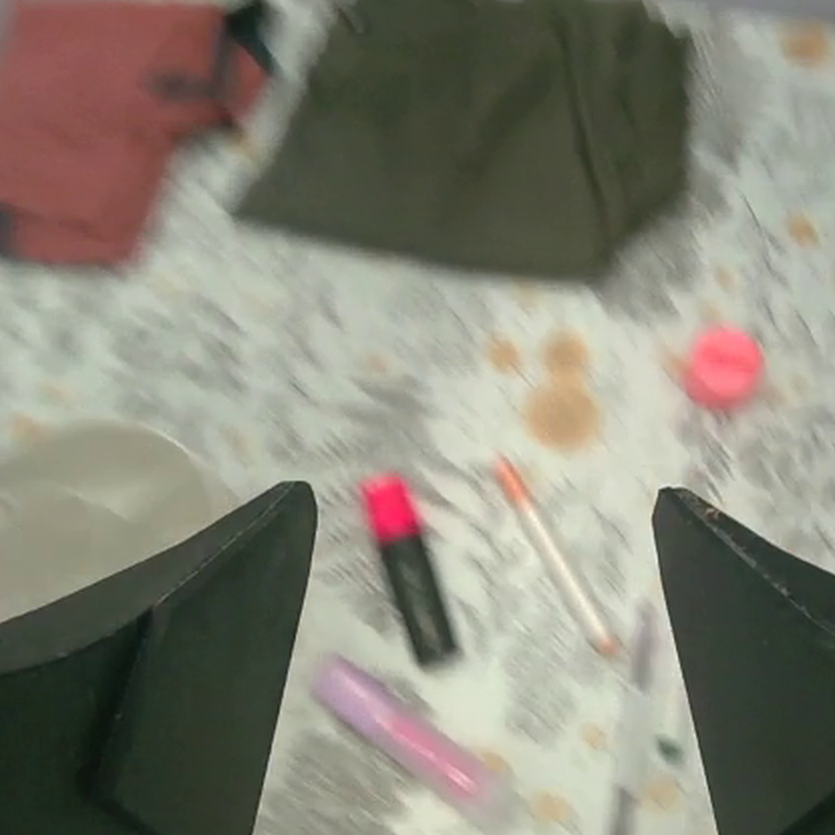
**What's the camera's distance to the pink cap at (727, 361)?
1: 0.456 metres
2: 0.729 metres**
1

**I need the width of the pink cap at (727, 361).
1: 0.042 metres
2: 0.072 metres**
1

